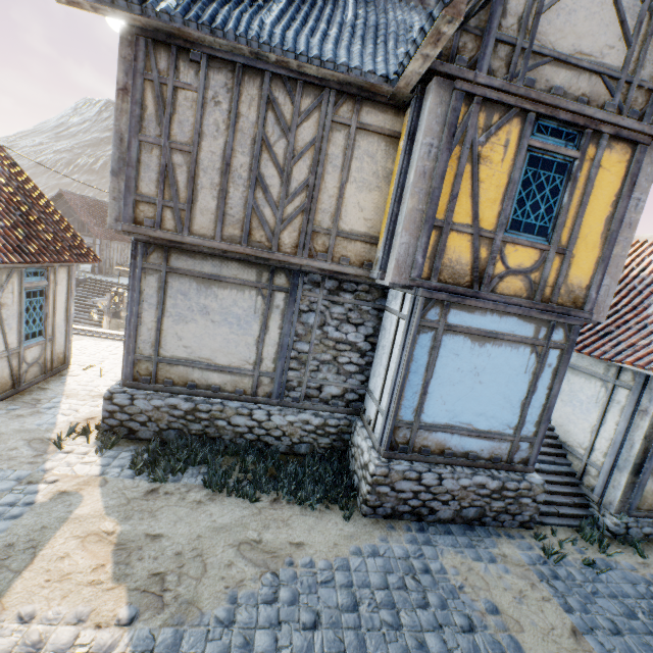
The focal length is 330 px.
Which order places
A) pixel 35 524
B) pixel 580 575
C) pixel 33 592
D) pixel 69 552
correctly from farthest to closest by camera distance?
1. pixel 580 575
2. pixel 35 524
3. pixel 69 552
4. pixel 33 592

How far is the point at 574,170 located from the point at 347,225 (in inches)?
145

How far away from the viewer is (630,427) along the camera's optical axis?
6.34 m

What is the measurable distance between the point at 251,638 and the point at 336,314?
494cm

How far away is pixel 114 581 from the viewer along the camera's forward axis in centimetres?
386

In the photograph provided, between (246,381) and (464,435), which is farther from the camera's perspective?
(246,381)

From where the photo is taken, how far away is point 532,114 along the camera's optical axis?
4.91 meters

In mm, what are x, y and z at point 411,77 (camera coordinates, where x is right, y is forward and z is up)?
(1228, 4707, 3596)

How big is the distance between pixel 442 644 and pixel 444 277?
4.82 m

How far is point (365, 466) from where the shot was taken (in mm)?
5816

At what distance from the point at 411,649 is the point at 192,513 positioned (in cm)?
340

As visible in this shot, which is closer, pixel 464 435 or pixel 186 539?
pixel 186 539

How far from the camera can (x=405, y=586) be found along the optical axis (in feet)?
14.8

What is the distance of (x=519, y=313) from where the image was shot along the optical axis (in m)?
5.46

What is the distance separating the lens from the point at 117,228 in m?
5.43

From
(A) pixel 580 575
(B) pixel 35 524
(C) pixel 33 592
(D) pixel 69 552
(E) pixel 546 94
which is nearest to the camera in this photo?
(C) pixel 33 592

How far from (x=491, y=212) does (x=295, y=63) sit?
3783mm

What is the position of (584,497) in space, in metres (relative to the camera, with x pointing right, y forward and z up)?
(5.46, 6.92, -3.62)

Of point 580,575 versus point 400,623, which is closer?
point 400,623

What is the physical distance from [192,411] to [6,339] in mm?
4251

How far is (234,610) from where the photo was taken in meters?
3.79

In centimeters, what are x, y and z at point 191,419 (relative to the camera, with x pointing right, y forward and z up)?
(-273, 659, -189)

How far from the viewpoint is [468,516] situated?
5.89m
